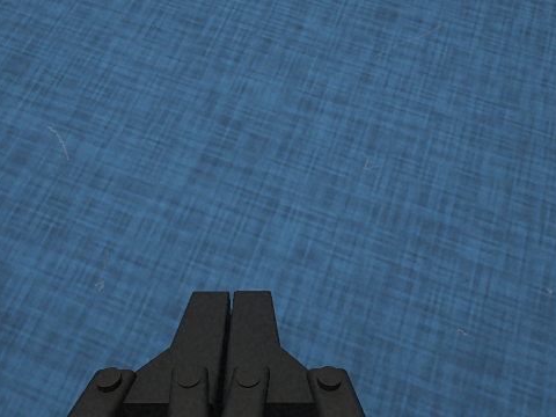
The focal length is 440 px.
1. Which is farther from the spot the photo was taken from, the spot at pixel (102, 249) or the spot at pixel (136, 68)?
The spot at pixel (136, 68)
2. Of the spot at pixel (528, 6) and the spot at pixel (0, 236), which is a longer way from the camera?
The spot at pixel (528, 6)
3. Please give distance of the spot at pixel (387, 367) from the spot at pixel (136, 68).
136 mm
4. distance camera the spot at pixel (59, 416)
124 mm
5. How far is the spot at pixel (269, 229) from where the picture was taken?
144 mm
6. If I'm looking through this camera, how far away is the spot at pixel (387, 367)?
131 mm
7. How far is the spot at pixel (102, 249) away from the spot at pixel (528, 6)?
189 mm
